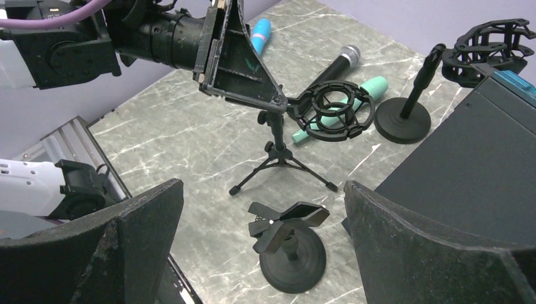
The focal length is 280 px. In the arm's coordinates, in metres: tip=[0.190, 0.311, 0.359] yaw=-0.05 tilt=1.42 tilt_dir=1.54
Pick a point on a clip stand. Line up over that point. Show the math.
Clip stand: pixel (289, 248)
Where the gripper would land: (295, 273)
Gap right in the image ≈ -0.001 m
Gap up in the image ≈ 0.012 m
Image right, in the arm's axes = (cos(yaw), sin(yaw)) = (cos(-0.05), sin(-0.05)) = (0.999, -0.050)
Image up, in the arm's axes = (-sin(yaw), cos(yaw)) = (0.050, 0.999)
Move = gap right * image right + gap up * image up = -0.001 * (0.999, -0.050) + 0.012 * (0.050, 0.999) = (0.000, 0.012) m
Target = tip + move = (0.190, 0.311) + (0.000, 0.012) = (0.190, 0.323) m
Length of the move = sqrt(0.000^2 + 0.012^2) = 0.012 m
Lined up to begin with (within 0.02 m)? 0.012 < 0.02, so yes
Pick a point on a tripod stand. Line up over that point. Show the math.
Tripod stand: pixel (280, 154)
Where the gripper would land: (295, 273)
Gap right in the image ≈ -0.018 m
Gap up in the image ≈ 0.190 m
Image right, in the arm's axes = (cos(yaw), sin(yaw)) = (cos(-0.05), sin(-0.05)) = (0.999, -0.050)
Image up, in the arm's axes = (-sin(yaw), cos(yaw)) = (0.050, 0.999)
Move = gap right * image right + gap up * image up = -0.018 * (0.999, -0.050) + 0.190 * (0.050, 0.999) = (-0.008, 0.191) m
Target = tip + move = (0.190, 0.311) + (-0.008, 0.191) = (0.182, 0.502) m
Length of the move = sqrt((-0.008)^2 + 0.191^2) = 0.191 m
Lined up to begin with (within 0.02 m)? 0.191 >= 0.02, so no
